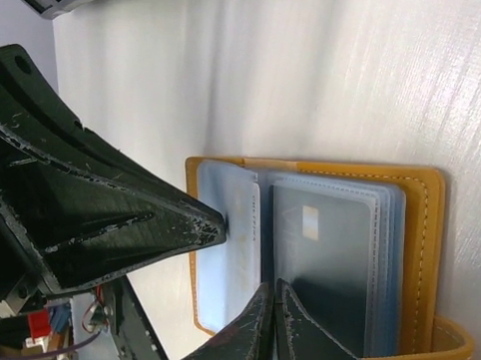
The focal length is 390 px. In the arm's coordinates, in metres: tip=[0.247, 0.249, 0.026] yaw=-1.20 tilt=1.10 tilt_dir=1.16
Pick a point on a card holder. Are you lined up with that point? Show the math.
Card holder: pixel (431, 244)
Where the gripper would land if lowered straight down: (307, 283)
Error right in the picture ~ 0.056 m
Error up in the picture ~ 0.026 m
Picture right, in the arm's axes = (cos(yaw), sin(yaw)) = (cos(-1.20), sin(-1.20)) = (0.362, -0.932)
Picture up, in the arm's axes = (-sin(yaw), cos(yaw)) = (0.932, 0.362)
Move = error right * picture right + error up * picture up = 0.056 * (0.362, -0.932) + 0.026 * (0.932, 0.362) = (0.045, -0.043) m
New position = tip + move = (0.247, 0.249) + (0.045, -0.043) = (0.292, 0.206) m
Distance to move = sqrt(0.045**2 + (-0.043)**2) = 0.062 m
Lined up (within 0.02 m)? 0.062 >= 0.02, so no
